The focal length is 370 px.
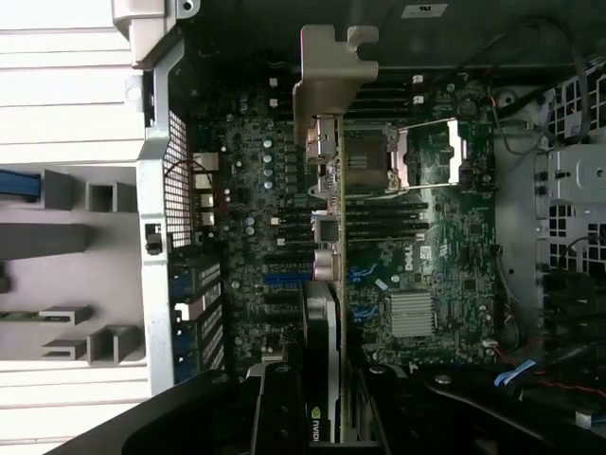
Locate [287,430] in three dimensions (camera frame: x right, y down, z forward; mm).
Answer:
(-3, 40, 75)

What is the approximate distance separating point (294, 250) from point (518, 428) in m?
0.31

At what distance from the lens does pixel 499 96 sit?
0.40 m

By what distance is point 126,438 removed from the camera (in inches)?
2.86

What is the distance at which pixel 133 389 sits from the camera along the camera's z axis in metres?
0.40

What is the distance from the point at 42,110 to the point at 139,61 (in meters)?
0.24

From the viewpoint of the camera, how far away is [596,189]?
0.31 m

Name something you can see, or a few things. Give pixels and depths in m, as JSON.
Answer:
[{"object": "CPU socket", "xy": [379, 156], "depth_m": 0.380}, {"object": "gpu", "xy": [324, 332], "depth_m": 0.134}]

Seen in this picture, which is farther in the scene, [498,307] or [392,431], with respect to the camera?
[498,307]

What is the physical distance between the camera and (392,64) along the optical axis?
1.211 ft

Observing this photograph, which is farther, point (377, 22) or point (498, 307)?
point (498, 307)

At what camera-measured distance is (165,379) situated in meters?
0.23

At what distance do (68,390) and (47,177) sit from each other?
0.753 ft

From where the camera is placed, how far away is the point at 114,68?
1.290 feet

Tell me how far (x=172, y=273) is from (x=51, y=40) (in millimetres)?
315

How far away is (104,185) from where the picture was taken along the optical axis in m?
0.36

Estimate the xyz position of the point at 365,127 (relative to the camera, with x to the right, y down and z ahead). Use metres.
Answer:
(0.064, -0.107, 0.381)

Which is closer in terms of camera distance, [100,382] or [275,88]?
[275,88]
